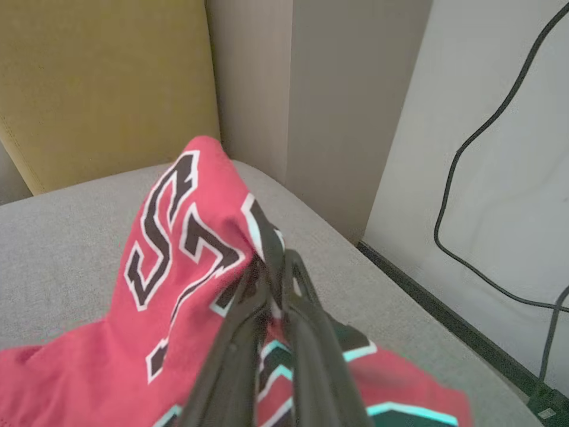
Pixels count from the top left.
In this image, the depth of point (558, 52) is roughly 336 millimeters.
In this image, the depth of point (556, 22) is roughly 322 millimeters.
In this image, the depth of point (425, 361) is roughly 173 millimeters.
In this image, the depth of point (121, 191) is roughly 323 millimeters.
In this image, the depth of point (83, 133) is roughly 376 millimeters.
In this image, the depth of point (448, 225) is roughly 510 millimeters.
